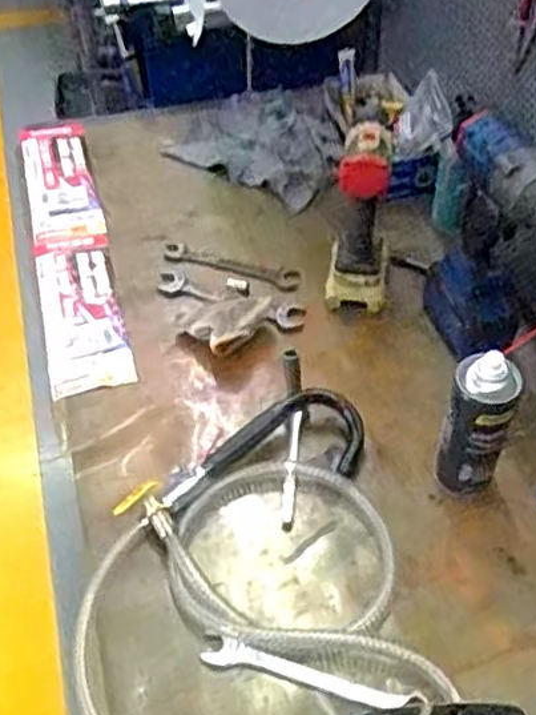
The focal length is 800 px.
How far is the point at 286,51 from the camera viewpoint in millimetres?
1369

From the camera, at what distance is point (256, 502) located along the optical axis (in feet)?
2.816

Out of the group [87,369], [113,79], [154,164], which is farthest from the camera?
[113,79]

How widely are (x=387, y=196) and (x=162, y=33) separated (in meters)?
0.564

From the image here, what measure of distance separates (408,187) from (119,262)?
443 mm

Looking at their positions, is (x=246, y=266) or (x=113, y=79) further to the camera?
(x=113, y=79)

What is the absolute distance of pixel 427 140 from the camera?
1.189 metres

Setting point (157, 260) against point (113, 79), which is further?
point (113, 79)

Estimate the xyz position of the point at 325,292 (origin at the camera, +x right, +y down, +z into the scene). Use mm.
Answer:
(75, -85, 1054)

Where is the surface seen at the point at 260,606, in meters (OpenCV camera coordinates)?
(-0.007, 0.239, 0.769)

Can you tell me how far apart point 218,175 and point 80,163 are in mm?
229

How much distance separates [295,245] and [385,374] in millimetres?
277

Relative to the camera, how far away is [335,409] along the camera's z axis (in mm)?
912

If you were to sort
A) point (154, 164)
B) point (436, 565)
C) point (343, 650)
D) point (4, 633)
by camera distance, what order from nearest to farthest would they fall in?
point (343, 650), point (436, 565), point (154, 164), point (4, 633)

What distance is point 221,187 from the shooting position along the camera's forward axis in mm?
1251

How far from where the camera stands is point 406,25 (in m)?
1.310

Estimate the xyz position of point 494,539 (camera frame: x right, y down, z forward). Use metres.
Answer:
(0.236, 0.191, 0.824)

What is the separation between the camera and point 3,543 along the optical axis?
5.872ft

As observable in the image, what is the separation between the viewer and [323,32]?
1.332 m

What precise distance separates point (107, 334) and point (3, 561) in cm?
94.3

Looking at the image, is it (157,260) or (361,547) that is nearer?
(361,547)

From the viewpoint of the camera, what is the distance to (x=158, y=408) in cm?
94.8

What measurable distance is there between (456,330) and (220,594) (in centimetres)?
44.4
